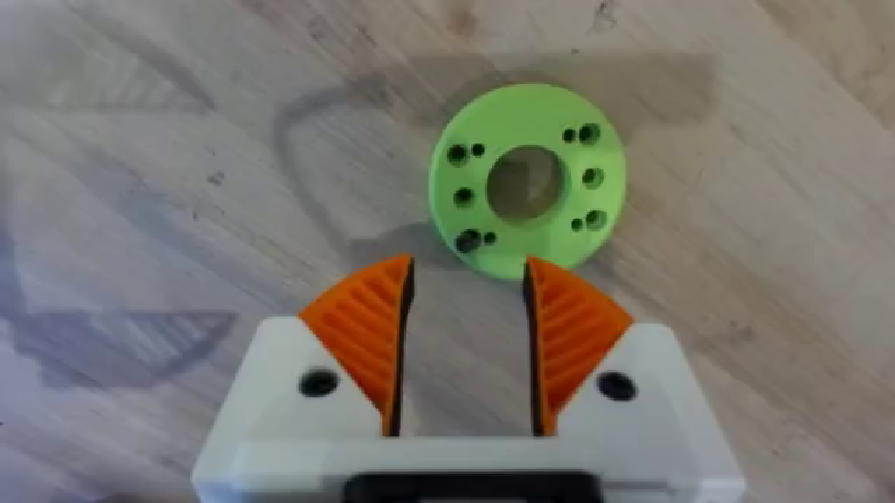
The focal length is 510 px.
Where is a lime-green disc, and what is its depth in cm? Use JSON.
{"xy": [526, 113], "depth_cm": 21.6}
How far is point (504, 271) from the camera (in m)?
0.235
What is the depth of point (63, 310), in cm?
24.9
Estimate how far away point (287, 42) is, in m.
0.222
